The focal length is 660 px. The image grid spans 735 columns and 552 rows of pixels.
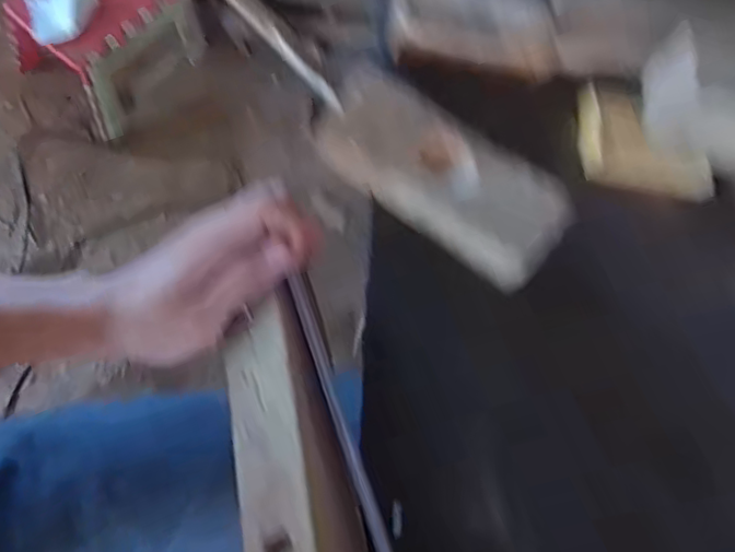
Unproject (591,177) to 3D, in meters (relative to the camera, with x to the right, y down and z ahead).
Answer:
(0.131, -0.063, 0.425)

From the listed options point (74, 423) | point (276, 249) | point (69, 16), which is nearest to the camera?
point (276, 249)

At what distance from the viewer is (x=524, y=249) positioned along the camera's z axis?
0.37 meters

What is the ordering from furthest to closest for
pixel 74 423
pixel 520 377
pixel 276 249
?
pixel 74 423, pixel 520 377, pixel 276 249

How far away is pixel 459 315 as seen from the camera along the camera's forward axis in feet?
1.30

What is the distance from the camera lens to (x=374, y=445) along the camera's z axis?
0.37m

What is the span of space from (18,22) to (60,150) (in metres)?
0.23

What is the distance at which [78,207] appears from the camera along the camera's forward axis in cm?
106.0

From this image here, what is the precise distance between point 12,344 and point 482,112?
329mm

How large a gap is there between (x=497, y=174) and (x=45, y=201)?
0.92m

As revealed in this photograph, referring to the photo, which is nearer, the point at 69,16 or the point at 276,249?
the point at 276,249

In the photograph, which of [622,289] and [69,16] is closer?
[622,289]

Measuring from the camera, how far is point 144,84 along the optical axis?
43.74 inches

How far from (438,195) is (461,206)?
0.045 feet

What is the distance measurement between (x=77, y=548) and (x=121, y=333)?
6.58 inches

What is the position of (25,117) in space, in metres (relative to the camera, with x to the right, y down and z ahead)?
(-0.624, -0.289, 1.089)

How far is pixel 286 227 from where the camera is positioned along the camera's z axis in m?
0.35

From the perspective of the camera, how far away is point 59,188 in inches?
41.83

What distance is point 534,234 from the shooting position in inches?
14.76

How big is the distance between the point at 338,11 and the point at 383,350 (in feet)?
3.02

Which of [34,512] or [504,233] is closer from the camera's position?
[504,233]

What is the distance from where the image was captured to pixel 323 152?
1.272ft

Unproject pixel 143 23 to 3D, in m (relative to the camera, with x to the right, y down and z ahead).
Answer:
(-0.361, -0.412, 0.983)
